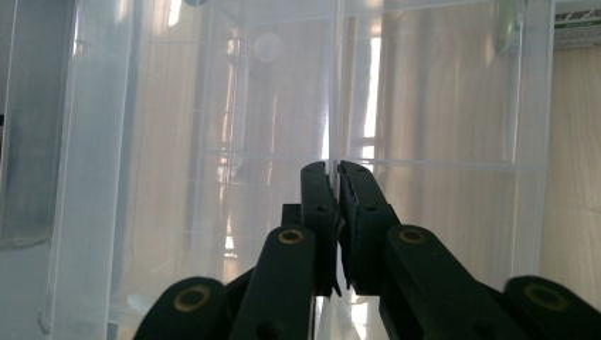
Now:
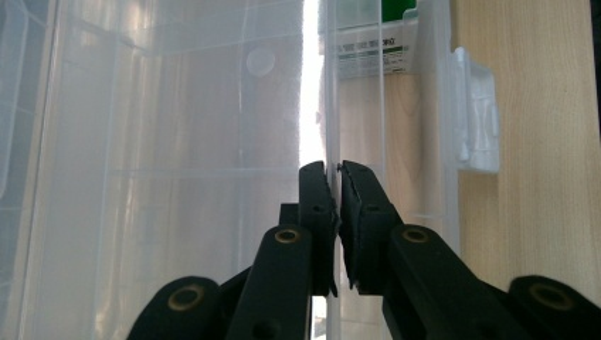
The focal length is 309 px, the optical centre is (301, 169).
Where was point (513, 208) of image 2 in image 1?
out of view
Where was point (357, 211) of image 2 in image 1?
on the gripper
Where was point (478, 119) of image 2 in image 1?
out of view
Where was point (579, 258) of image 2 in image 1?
out of view
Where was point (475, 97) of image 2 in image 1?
out of view
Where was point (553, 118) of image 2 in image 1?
out of view
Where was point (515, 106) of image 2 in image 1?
out of view
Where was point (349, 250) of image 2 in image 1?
on the gripper
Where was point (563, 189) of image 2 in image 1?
out of view
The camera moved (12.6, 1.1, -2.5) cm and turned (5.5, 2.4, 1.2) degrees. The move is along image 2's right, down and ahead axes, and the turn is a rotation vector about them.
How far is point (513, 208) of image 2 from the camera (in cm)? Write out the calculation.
In image 1: out of view, so can't triangulate
Estimated depth ~ 23.3 cm
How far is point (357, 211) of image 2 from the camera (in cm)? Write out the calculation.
In image 1: it moves with the camera, so can't triangulate
Estimated depth ~ 8.4 cm
